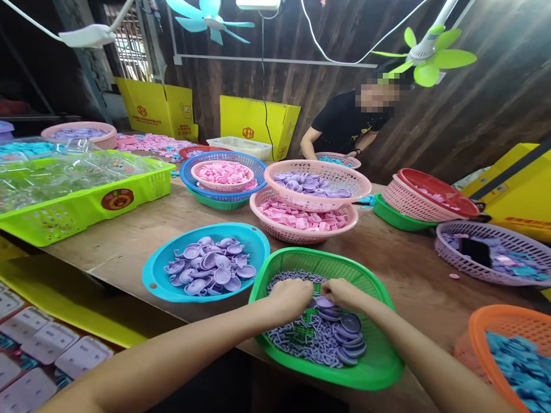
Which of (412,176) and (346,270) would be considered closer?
(346,270)

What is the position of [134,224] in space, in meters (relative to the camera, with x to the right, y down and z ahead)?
(-0.470, 0.081, 0.587)

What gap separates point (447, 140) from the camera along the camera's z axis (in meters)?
1.635

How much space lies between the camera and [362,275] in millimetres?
457

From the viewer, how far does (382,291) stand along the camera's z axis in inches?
15.91

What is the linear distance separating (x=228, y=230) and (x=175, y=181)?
0.542 metres

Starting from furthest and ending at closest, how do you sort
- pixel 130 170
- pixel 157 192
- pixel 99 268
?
1. pixel 157 192
2. pixel 130 170
3. pixel 99 268

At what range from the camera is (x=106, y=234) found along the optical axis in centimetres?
53.7

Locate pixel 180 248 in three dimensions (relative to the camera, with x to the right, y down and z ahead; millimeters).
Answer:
(-248, 146, 467)

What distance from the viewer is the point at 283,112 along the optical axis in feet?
5.042

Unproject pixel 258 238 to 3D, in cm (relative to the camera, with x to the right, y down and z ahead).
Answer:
(-4.8, 11.6, 49.8)

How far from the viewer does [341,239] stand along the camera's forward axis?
68.1 cm

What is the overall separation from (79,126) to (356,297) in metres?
1.754

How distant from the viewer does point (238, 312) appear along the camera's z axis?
26.7 cm

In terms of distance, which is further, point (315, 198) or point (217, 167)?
point (217, 167)

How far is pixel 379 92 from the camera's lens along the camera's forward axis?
0.759 m

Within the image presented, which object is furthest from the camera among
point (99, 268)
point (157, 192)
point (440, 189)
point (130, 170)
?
point (440, 189)

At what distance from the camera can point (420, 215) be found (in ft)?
2.325

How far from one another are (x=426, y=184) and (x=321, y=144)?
0.740m

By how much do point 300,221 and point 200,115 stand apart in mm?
2818

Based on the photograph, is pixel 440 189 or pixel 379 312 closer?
pixel 379 312

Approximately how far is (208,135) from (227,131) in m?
0.857

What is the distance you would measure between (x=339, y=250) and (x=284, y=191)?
0.329 meters
